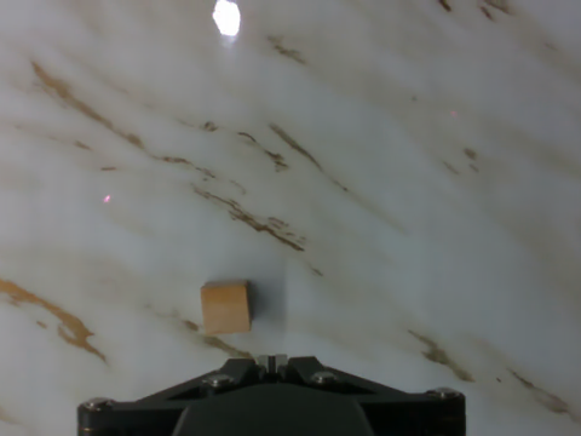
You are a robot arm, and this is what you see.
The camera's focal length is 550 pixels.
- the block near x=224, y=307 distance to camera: 0.35 metres
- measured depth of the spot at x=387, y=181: 0.38 metres
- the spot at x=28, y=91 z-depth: 0.37 metres
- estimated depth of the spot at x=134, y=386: 0.38 metres
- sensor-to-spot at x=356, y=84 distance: 0.38 metres
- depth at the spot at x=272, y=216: 0.38 metres
